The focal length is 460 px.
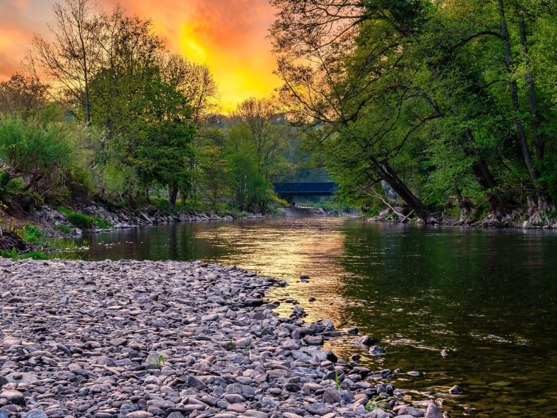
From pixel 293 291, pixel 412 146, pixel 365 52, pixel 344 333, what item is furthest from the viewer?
pixel 412 146

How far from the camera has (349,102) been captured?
2910 centimetres

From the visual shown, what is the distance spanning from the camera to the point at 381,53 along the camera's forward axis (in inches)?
1076

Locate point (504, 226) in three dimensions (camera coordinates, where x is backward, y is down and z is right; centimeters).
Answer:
(-3154, 122, 1553)

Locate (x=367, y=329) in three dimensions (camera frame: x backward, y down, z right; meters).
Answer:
(-7.17, 1.87, 1.37)

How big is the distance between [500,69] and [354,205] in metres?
33.4

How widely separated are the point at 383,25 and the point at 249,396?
26816 mm

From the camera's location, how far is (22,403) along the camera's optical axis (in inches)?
158

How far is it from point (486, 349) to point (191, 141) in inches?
1932

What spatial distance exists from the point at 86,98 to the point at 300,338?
43307mm

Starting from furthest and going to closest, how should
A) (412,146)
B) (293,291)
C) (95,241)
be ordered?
1. (412,146)
2. (95,241)
3. (293,291)

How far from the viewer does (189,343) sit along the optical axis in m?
6.27

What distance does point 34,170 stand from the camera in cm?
2717

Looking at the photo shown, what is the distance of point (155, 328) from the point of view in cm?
691

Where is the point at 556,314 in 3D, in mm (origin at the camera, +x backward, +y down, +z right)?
(-7679, 1771, 4662)

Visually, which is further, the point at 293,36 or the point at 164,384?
the point at 293,36

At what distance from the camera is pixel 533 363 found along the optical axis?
5.49 metres

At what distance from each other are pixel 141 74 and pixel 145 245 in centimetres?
3165

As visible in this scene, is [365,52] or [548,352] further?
[365,52]

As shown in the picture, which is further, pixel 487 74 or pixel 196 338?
pixel 487 74

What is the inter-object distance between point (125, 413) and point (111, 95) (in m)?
46.6

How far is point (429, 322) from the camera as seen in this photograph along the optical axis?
24.4 feet

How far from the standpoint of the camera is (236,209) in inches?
2889
